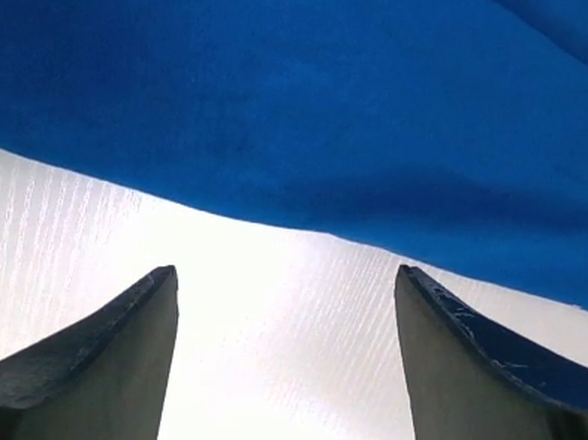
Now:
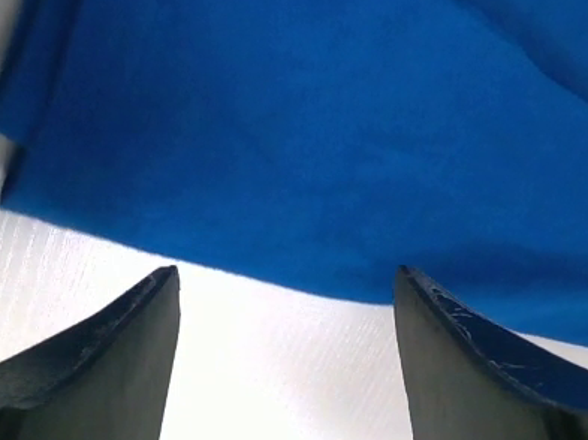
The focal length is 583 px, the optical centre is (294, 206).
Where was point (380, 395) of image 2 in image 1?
[359, 363]
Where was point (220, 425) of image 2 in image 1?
[195, 392]
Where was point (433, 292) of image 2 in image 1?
on the gripper
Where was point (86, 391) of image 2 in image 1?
on the gripper
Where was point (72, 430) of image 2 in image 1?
on the gripper
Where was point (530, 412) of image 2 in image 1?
on the gripper
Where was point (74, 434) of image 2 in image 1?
on the gripper
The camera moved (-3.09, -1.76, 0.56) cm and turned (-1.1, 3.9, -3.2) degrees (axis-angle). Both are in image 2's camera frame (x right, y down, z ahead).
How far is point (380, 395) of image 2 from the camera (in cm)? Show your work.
Match in image 1: (359, 363)
Lens distortion: small
With the camera's turn undone = (359, 363) rotated by (1.1, -3.9, 3.2) degrees = (310, 353)
Parallax in x = 310 - 380 = -70 px
Pixels from centre = 310 - 294 = 16 px
Depth = (focal length * move right - pixels from centre * move ahead) / parallax = (583 * (-3.09) - 16 * 0.56) / (-70) = (-1801.47 - 8.96) / (-70) = -1810.43 / (-70) = 25.9 cm
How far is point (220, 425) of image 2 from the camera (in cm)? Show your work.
Match in image 1: (195, 392)
Lens distortion: small
With the camera's turn undone = (195, 392) rotated by (1.1, -3.9, 3.2) degrees = (144, 375)
Parallax in x = 144 - 220 = -76 px
Pixels from centre = 144 - 294 = -150 px
Depth = (focal length * move right - pixels from centre * move ahead) / parallax = (583 * (-3.09) - (-150) * 0.56) / (-76) = (-1801.47 - (-84)) / (-76) = -1717.47 / (-76) = 22.6 cm
